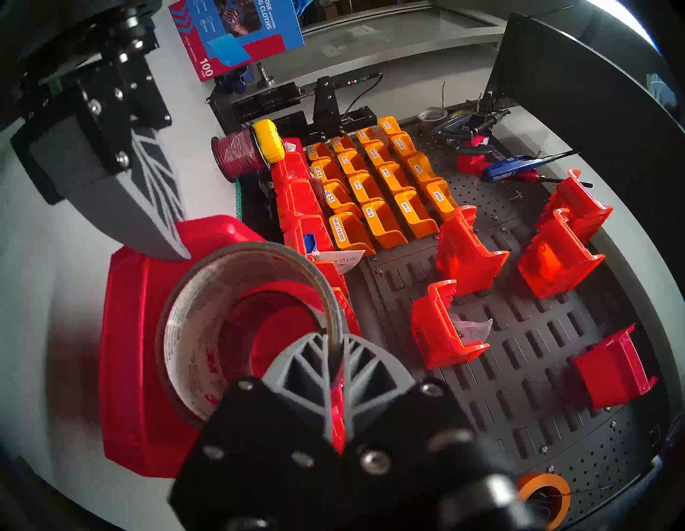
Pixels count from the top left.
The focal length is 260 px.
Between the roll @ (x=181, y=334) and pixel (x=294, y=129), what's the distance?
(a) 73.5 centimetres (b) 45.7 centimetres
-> a
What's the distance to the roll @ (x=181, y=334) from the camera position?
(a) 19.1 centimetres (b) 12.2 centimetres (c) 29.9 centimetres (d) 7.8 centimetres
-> b
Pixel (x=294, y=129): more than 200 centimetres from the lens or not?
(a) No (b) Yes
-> a
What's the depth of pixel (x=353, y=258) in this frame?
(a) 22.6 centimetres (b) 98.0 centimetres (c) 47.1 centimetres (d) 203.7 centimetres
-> c
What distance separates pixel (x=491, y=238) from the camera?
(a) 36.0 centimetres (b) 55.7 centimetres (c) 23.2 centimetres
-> b
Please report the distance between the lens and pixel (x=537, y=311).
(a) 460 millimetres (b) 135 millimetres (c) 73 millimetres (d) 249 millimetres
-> a
